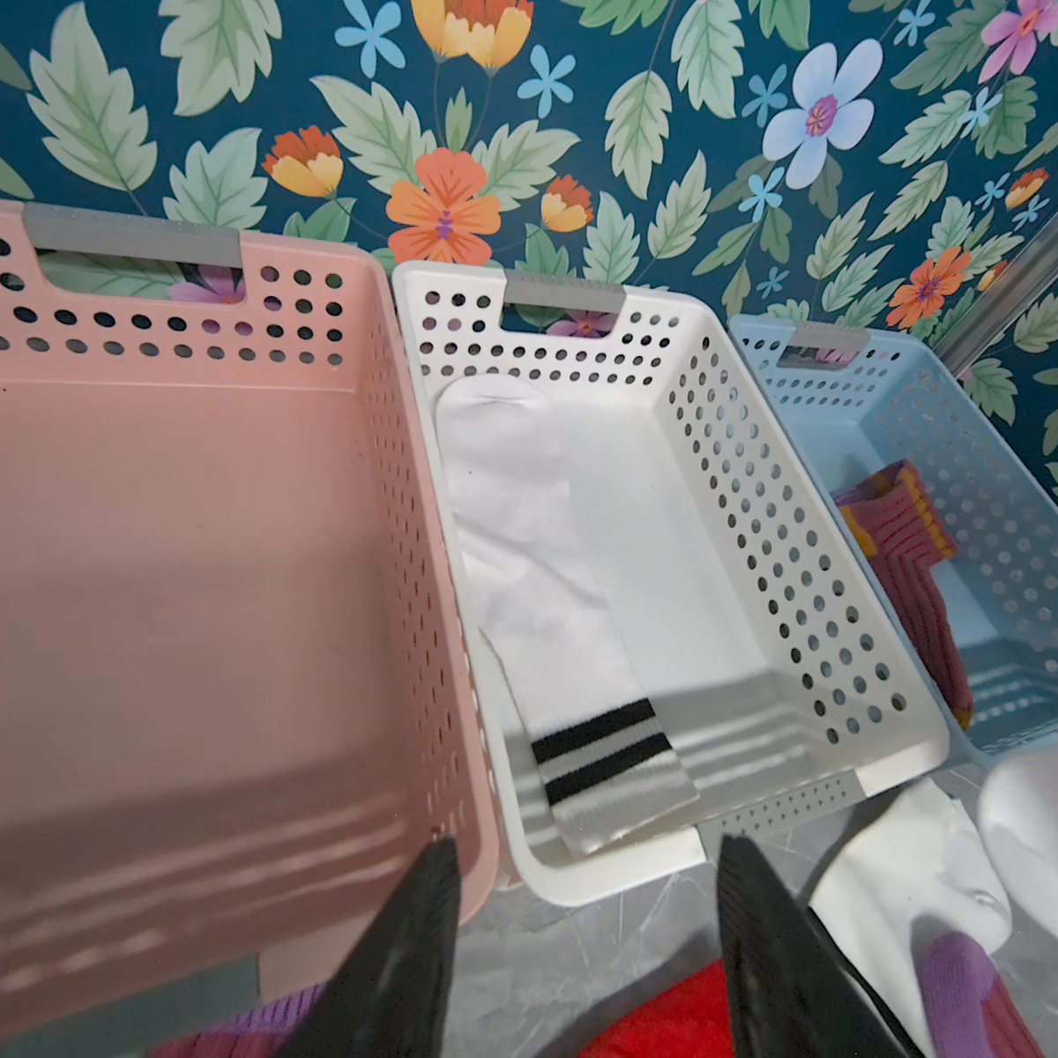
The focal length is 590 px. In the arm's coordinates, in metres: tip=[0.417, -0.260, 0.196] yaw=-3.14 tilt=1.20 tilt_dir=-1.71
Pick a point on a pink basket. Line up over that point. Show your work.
Pink basket: pixel (84, 304)
Where the gripper would land: (440, 983)
Gap right in the picture ≈ -0.213 m
Gap up in the picture ≈ 0.233 m
Picture right, in the arm's axes = (cos(yaw), sin(yaw)) = (cos(-3.14), sin(-3.14)) = (-1.000, -0.002)
Picture up, in the arm's axes = (-sin(yaw), cos(yaw)) = (0.002, -1.000)
Move = gap right × picture right + gap up × picture up = -0.213 × (-1.000, -0.002) + 0.233 × (0.002, -1.000) = (0.213, -0.233) m
New position = tip + move = (0.417, -0.260) + (0.213, -0.233) = (0.630, -0.493) m
Length of the move = √(0.213² + (-0.233)²) = 0.316 m
Lined up already (within 0.02 m)? 0.316 ≥ 0.02, so no
